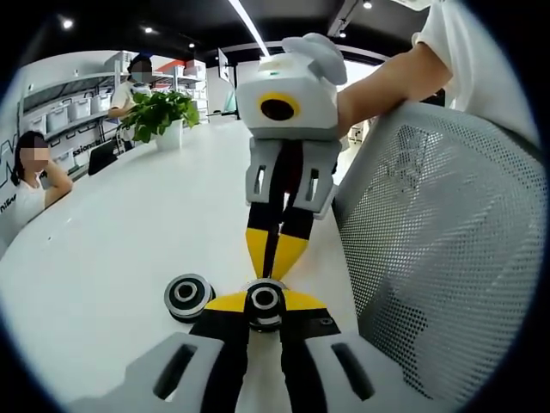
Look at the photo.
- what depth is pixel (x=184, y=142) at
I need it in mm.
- ~806 mm
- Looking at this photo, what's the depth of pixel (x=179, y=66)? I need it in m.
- ~2.515 m
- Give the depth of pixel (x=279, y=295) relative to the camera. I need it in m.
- ~0.118 m
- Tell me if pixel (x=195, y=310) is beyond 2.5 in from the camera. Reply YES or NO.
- YES
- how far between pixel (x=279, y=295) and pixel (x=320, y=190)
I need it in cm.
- ~8.3 cm
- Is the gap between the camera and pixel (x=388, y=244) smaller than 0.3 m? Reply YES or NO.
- YES
